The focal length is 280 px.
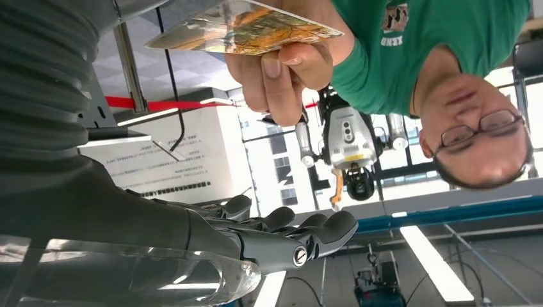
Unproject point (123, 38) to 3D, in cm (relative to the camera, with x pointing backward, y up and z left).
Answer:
(-133.3, 58.1, 71.9)

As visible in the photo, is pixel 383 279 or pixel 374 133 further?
pixel 383 279

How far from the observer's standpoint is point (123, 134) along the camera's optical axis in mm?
1104

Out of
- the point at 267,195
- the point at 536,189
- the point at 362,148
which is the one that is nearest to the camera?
the point at 362,148

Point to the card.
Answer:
[243,28]

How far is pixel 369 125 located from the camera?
1716mm

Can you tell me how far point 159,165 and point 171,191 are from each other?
43.6 cm

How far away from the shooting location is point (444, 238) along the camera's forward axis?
3.595 m

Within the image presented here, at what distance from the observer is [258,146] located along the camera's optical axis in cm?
452.3

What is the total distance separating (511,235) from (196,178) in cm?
433.3

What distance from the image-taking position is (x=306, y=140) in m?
1.828

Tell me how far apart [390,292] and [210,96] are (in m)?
3.685

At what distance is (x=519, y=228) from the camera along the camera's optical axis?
3.463 metres

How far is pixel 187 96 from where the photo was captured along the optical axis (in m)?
4.500

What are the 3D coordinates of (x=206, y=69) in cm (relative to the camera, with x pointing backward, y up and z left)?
(-373.7, 119.2, 87.1)

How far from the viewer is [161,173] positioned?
4228 mm

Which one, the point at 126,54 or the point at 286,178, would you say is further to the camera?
the point at 286,178

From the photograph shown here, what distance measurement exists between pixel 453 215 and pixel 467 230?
426 mm
